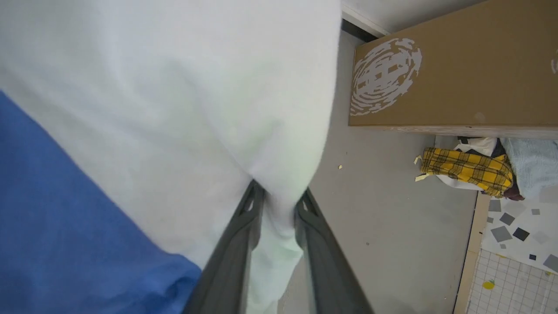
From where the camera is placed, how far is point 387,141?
0.765 metres

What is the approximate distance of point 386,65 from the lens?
568mm

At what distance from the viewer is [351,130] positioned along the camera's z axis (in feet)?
2.238

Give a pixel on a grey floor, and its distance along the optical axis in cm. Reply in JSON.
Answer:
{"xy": [383, 218], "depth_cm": 79.2}

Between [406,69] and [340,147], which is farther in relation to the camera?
[340,147]

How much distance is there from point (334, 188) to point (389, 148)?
0.282 metres

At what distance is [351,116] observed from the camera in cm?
66.3

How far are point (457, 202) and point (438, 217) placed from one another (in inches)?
7.26

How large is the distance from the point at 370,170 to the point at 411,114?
0.874 ft

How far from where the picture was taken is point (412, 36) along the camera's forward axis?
20.17 inches

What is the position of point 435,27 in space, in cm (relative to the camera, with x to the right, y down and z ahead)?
(35.7, -28.9, 46.8)

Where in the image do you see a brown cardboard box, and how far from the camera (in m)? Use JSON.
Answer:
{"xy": [457, 78], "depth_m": 0.433}

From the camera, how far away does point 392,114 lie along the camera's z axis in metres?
0.556

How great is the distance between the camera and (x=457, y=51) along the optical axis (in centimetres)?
43.2

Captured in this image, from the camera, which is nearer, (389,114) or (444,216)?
(389,114)

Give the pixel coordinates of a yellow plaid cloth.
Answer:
(466, 169)

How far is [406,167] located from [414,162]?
51 mm

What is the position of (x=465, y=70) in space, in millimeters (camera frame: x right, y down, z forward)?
(381, -173, 420)

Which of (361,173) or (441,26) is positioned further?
(361,173)

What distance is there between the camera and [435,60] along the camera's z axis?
469mm
